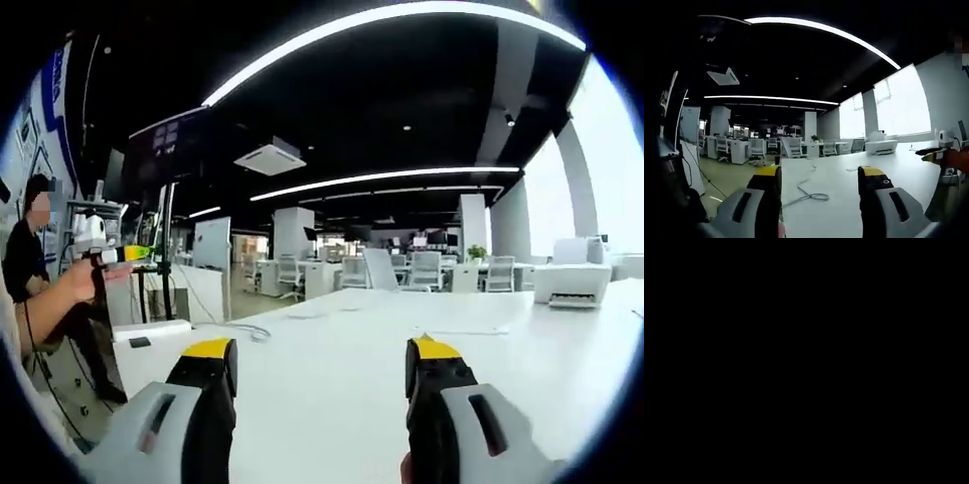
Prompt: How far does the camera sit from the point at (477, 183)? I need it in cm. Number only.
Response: 405.8

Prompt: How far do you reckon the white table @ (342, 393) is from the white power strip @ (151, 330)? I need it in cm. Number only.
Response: 44.5

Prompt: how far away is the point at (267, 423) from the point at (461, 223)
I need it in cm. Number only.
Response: 579.7

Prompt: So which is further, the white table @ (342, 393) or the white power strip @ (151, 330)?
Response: white power strip

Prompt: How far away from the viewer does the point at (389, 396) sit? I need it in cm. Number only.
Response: 23.5

